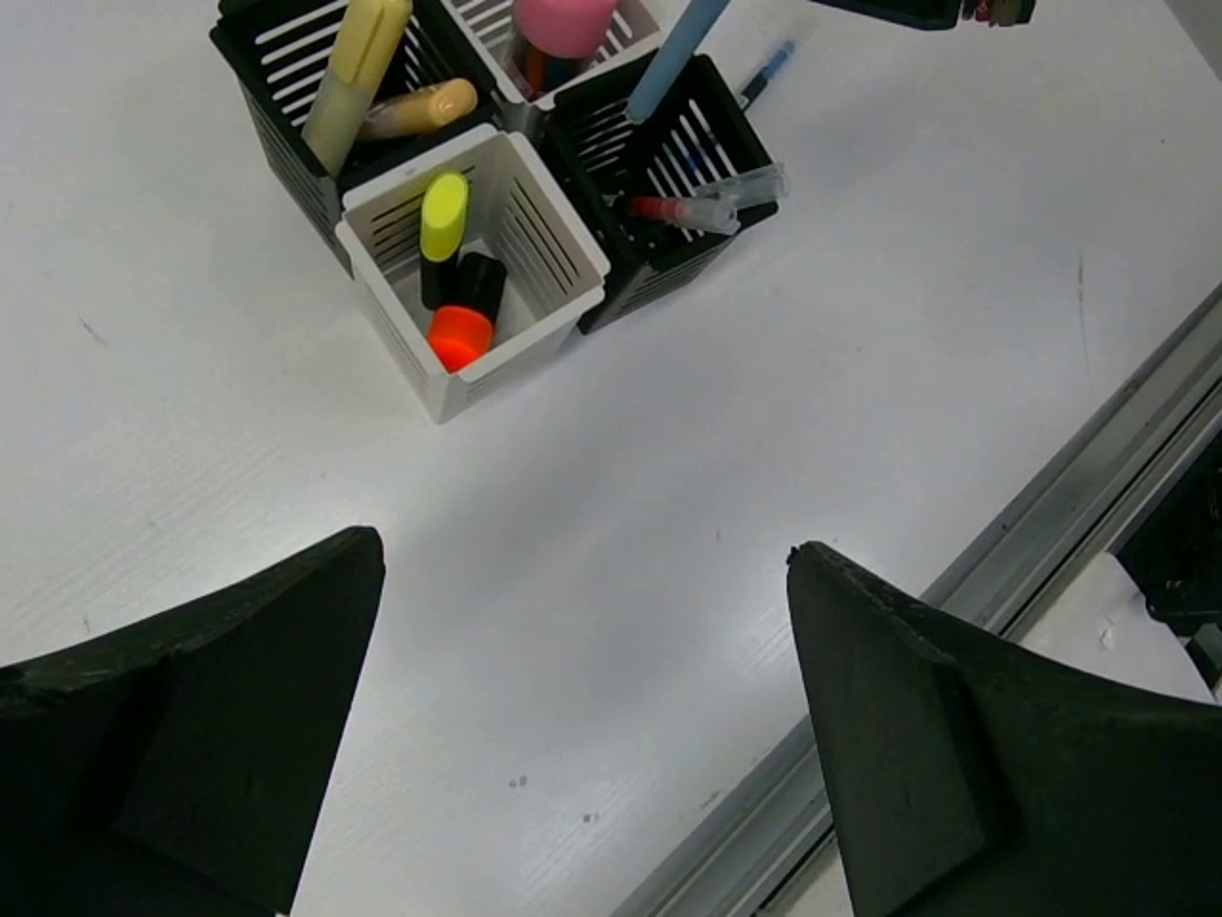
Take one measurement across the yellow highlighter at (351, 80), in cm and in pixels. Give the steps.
Actual size: about 2.2 cm
Edge pixels: (327, 72), (378, 90)
Apparent size = sqrt((378 - 327)^2 + (90 - 72)^2) = 54 px
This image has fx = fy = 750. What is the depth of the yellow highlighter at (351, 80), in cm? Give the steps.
Distance from the camera = focal length * actual size / apparent size = 750 * 2.2 / 54 = 30.6 cm
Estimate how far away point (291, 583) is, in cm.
11.1
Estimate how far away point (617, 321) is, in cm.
41.5
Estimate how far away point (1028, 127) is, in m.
0.510
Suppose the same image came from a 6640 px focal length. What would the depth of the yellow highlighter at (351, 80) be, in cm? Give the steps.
Distance from the camera = focal length * actual size / apparent size = 6640 * 2.2 / 54 = 270.5 cm
